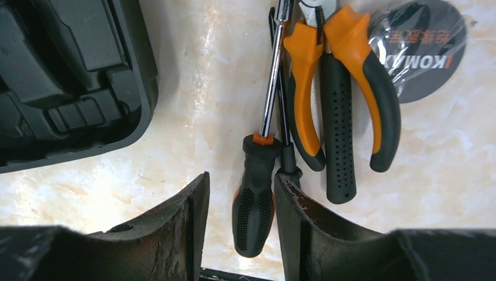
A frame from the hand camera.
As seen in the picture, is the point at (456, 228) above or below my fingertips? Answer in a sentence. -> In the picture, the point at (456, 228) is below the fingertips.
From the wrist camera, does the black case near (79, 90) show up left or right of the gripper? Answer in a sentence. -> Relative to the gripper, the black case is on the left.
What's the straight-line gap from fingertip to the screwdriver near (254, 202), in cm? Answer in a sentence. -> The distance separating the screwdriver near (254, 202) from the fingertips is 2.6 cm.
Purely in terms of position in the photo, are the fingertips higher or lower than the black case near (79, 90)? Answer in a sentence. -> The fingertips are lower in the photo.
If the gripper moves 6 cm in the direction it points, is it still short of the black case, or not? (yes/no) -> no
